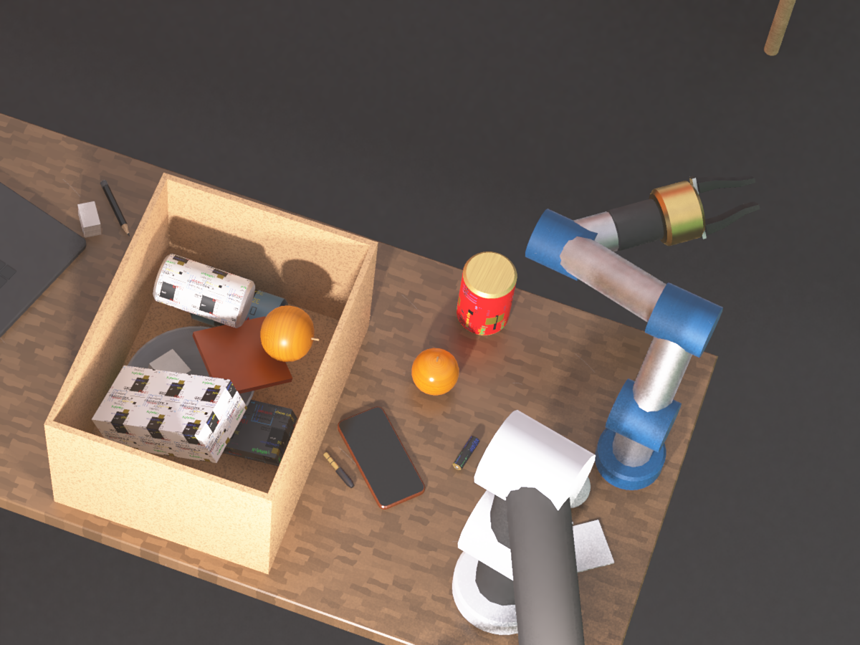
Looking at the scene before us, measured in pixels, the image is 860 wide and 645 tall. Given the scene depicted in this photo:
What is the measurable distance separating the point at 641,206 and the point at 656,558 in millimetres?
1024

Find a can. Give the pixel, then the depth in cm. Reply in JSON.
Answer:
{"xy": [486, 293], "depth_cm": 326.3}

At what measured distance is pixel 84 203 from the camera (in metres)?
3.38

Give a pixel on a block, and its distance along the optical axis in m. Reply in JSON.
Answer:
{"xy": [89, 219], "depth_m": 3.370}

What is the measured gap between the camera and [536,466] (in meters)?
2.83

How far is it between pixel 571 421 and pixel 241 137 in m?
1.35

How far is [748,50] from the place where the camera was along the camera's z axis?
4.63 m

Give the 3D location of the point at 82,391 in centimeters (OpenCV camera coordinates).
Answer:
(-44.6, 8.9, 310.3)

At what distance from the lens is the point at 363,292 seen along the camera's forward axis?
3.18 meters

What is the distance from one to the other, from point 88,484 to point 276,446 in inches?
10.07

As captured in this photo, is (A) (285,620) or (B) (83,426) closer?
(B) (83,426)

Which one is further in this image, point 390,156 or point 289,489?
point 390,156

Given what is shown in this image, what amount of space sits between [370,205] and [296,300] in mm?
1067

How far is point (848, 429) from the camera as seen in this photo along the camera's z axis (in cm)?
423.4

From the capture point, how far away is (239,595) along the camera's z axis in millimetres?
3989

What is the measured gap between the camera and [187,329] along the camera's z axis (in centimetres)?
324.0

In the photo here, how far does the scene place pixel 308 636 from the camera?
156.03 inches

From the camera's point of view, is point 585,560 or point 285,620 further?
point 285,620

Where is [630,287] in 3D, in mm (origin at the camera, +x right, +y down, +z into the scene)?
(258, -45, 3116)
